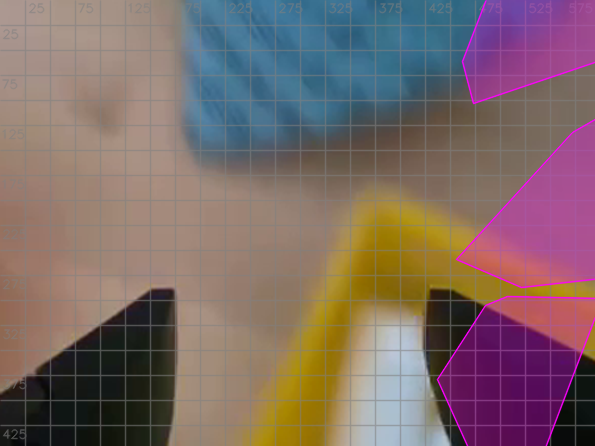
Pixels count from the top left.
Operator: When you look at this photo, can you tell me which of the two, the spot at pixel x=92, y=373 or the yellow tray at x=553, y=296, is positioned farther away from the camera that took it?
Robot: the yellow tray at x=553, y=296
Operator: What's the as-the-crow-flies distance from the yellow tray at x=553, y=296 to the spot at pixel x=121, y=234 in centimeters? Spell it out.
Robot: thirteen centimetres
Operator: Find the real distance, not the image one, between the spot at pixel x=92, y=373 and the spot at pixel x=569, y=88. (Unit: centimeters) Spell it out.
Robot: twenty centimetres
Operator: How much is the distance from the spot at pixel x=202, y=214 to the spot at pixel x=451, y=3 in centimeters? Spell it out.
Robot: ten centimetres
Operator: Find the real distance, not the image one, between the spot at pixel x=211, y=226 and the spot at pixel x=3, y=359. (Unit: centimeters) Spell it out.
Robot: eight centimetres
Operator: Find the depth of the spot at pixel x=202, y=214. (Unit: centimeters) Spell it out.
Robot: twenty-two centimetres
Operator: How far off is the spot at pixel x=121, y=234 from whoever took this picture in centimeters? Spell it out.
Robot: twenty-two centimetres
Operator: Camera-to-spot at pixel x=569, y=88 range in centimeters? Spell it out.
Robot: twenty-three centimetres
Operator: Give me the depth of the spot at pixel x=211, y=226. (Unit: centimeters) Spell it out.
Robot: twenty-two centimetres
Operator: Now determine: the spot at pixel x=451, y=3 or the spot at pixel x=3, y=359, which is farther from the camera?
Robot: the spot at pixel x=3, y=359
